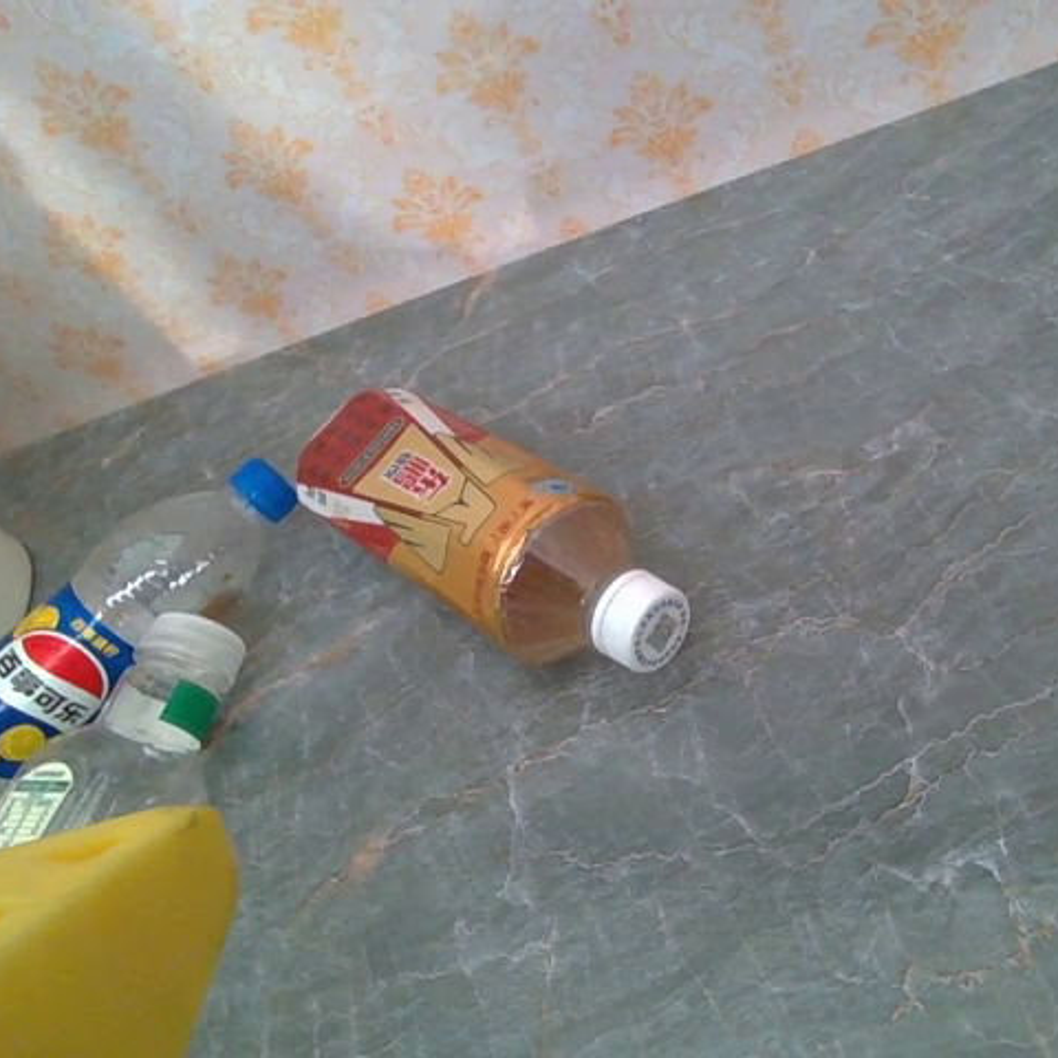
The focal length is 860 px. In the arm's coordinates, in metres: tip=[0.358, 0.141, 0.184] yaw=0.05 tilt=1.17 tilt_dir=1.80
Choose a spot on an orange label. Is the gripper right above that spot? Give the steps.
Orange label: pixel (430, 490)
Going straight down, the gripper lands at: (928, 1050)
Error right in the image ≈ -0.130 m
Error up in the image ≈ 0.174 m
Image right, in the arm's axes = (cos(yaw), sin(yaw)) = (cos(0.05), sin(0.05)) = (0.999, 0.050)
Image up, in the arm's axes = (-sin(yaw), cos(yaw)) = (-0.050, 0.999)
Move = error right × image right + error up × image up = -0.130 × (0.999, 0.050) + 0.174 × (-0.050, 0.999) = (-0.139, 0.167) m
Target = tip + move = (0.358, 0.141) + (-0.139, 0.167) = (0.219, 0.308) m
Length of the move = √((-0.139)² + 0.167²) = 0.217 m
Lined up (within 0.02 m)? 0.217 ≥ 0.02, so no
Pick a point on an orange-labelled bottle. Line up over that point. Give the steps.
Orange-labelled bottle: pixel (519, 541)
Going straight down, the gripper lands at: (928, 1050)
Error right in the image ≈ -0.092 m
Error up in the image ≈ 0.142 m
Image right, in the arm's axes = (cos(yaw), sin(yaw)) = (cos(0.05), sin(0.05)) = (0.999, 0.050)
Image up, in the arm's axes = (-sin(yaw), cos(yaw)) = (-0.050, 0.999)
Move = error right × image right + error up × image up = -0.092 × (0.999, 0.050) + 0.142 × (-0.050, 0.999) = (-0.099, 0.137) m
Target = tip + move = (0.358, 0.141) + (-0.099, 0.137) = (0.259, 0.278) m
Length of the move = √((-0.099)² + 0.137²) = 0.169 m
Lined up already (within 0.02 m)? 0.169 ≥ 0.02, so no
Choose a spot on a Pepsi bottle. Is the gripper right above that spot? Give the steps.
Pepsi bottle: pixel (179, 556)
Going straight down, the gripper lands at: (928, 1050)
Error right in the image ≈ -0.279 m
Error up in the image ≈ 0.198 m
Image right, in the arm's axes = (cos(yaw), sin(yaw)) = (cos(0.05), sin(0.05)) = (0.999, 0.050)
Image up, in the arm's axes = (-sin(yaw), cos(yaw)) = (-0.050, 0.999)
Move = error right × image right + error up × image up = -0.279 × (0.999, 0.050) + 0.198 × (-0.050, 0.999) = (-0.289, 0.184) m
Target = tip + move = (0.358, 0.141) + (-0.289, 0.184) = (0.069, 0.325) m
Length of the move = √((-0.289)² + 0.184²) = 0.343 m
Lined up (within 0.02 m)? 0.343 ≥ 0.02, so no
